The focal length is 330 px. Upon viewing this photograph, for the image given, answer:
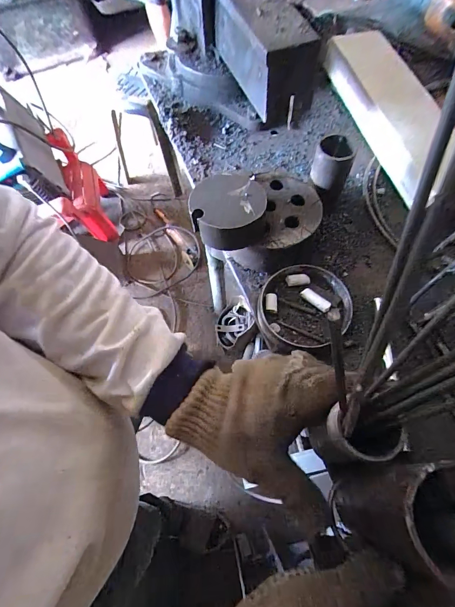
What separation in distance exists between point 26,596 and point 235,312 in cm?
106.3

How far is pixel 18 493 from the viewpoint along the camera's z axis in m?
0.191

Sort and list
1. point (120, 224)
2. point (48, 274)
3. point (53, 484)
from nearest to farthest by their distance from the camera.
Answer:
1. point (53, 484)
2. point (48, 274)
3. point (120, 224)

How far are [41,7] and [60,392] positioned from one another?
239.8 cm

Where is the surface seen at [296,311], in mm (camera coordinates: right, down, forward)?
(73, 8, 346)

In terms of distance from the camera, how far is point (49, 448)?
0.211 meters

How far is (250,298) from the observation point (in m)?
0.358

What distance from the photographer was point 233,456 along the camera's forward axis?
24.4 cm

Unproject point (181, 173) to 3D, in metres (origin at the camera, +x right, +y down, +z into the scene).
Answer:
(-0.227, -0.638, 1.622)

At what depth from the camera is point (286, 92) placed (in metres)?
0.408

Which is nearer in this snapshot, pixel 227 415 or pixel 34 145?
pixel 227 415

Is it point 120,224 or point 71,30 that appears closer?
point 120,224

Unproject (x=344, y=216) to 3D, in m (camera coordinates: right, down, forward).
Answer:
(0.141, -0.104, 0.397)

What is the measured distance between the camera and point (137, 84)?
1.248 meters

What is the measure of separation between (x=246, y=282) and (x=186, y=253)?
1.071m

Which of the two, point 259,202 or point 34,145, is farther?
point 34,145

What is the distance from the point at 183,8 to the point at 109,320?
1.416ft

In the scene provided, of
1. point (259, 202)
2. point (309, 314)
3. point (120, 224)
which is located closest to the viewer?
point (259, 202)

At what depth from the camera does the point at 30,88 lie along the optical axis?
210.4 cm

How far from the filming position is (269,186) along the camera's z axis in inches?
14.16

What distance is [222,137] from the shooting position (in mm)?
466

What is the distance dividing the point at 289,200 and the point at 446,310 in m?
0.182

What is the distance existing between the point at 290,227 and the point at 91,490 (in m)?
0.281
